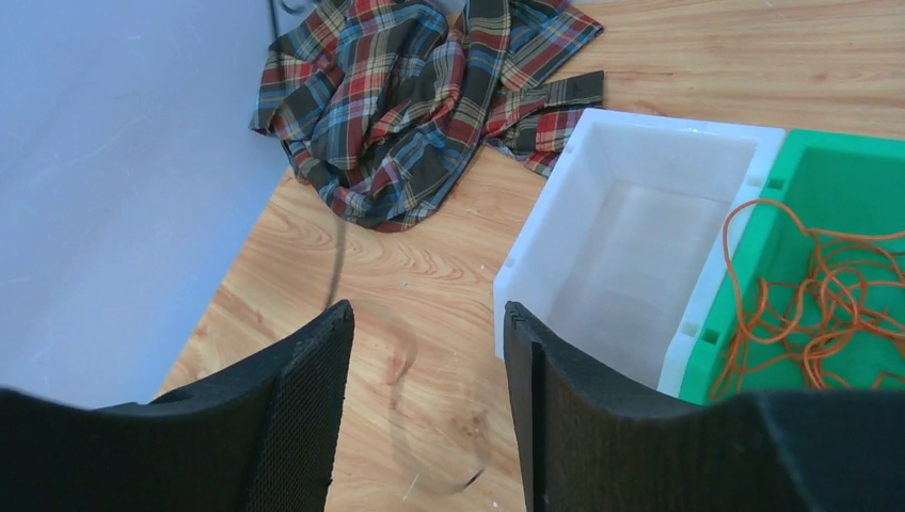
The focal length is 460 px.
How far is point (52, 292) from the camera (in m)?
0.501
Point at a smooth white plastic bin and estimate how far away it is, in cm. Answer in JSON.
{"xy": [614, 269], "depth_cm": 34.2}
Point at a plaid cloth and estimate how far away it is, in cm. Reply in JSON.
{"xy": [403, 88], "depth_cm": 50.7}
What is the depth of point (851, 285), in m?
0.262
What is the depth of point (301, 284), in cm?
51.6
